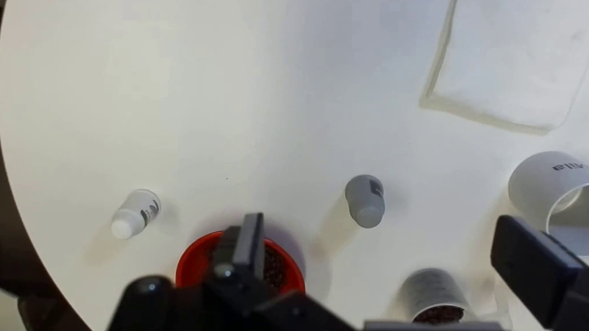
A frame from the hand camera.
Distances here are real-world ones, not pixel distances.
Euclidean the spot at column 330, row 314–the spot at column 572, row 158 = 46.3 cm.
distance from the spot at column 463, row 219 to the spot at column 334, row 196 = 15.8 cm.
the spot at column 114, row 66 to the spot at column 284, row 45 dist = 20.8 cm.
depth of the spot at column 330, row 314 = 9.1 cm.
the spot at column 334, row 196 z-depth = 52.3 cm.
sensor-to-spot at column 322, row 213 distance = 53.3 cm.
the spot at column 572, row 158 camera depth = 45.0 cm.
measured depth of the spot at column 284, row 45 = 47.7 cm.
